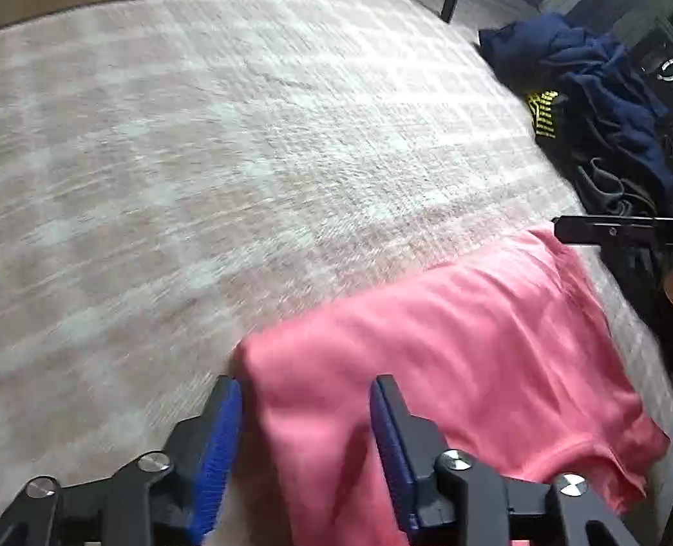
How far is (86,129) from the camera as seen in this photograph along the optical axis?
13.7cm

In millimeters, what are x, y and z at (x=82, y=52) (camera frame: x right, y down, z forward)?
(-128, -115, 149)

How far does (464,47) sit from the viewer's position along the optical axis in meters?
0.35

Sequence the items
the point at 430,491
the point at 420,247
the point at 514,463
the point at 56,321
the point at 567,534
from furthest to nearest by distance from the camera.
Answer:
the point at 420,247 > the point at 514,463 > the point at 56,321 > the point at 430,491 > the point at 567,534

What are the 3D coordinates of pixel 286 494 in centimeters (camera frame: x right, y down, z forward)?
(-1.5, 7.2, 11.3)

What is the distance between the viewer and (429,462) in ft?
0.27

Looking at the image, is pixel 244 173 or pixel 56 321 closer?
pixel 56 321

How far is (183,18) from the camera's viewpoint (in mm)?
188

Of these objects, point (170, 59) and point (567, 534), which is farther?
point (170, 59)

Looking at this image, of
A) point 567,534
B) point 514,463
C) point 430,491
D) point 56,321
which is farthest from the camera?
point 514,463

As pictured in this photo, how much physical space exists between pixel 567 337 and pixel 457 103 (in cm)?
18.8

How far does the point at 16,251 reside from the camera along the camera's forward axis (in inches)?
4.24

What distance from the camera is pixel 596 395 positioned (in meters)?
0.19

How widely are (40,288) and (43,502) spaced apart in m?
0.08

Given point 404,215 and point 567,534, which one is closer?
point 567,534

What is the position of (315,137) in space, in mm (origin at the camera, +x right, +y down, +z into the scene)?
(-10, -69, 192)

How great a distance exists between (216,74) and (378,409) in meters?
0.17

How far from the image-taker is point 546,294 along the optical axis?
0.20 meters

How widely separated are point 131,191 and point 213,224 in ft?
0.12

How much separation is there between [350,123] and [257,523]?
19.6 cm

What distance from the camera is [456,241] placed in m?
0.21

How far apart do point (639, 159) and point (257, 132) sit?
36.9cm

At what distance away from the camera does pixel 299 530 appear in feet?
0.36
